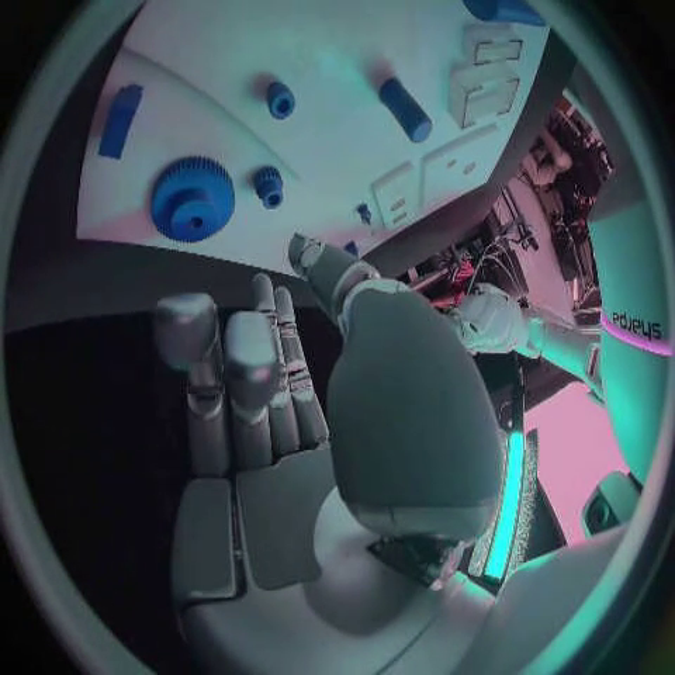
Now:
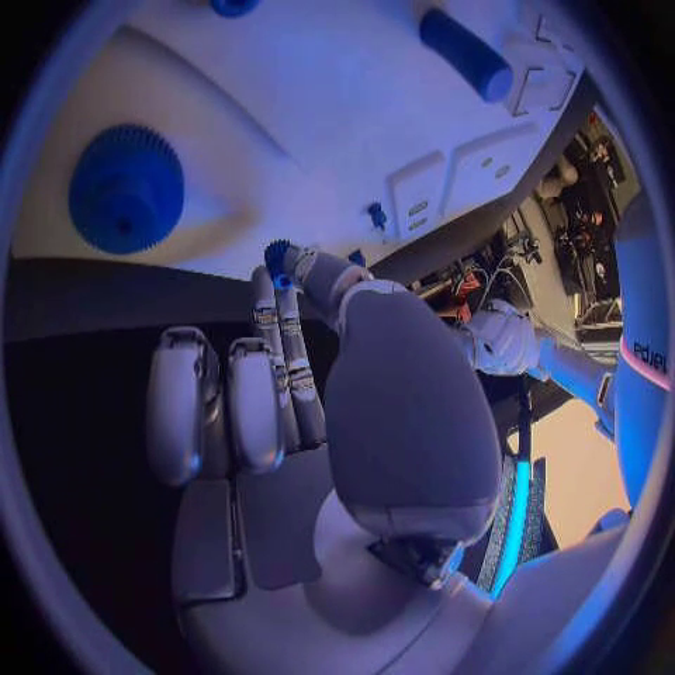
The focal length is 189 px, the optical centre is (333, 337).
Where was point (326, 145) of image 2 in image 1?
[325, 168]
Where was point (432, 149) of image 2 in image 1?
[403, 161]
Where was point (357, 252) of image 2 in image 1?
[352, 243]
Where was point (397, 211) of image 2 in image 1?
[380, 209]
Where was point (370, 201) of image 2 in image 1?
[358, 203]
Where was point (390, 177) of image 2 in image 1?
[372, 184]
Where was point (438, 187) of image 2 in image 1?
[412, 187]
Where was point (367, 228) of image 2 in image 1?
[357, 223]
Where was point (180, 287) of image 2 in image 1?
[211, 271]
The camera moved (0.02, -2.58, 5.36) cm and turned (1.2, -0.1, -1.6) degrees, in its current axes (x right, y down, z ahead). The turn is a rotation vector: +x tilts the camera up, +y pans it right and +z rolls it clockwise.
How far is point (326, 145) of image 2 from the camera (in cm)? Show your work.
Same point in image 1: (325, 168)
Lens distortion: too large to triangulate
Depth: about 8.6 cm
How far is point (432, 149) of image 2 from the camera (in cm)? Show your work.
Same point in image 1: (403, 161)
Lens distortion: too large to triangulate
Depth: about 10.8 cm
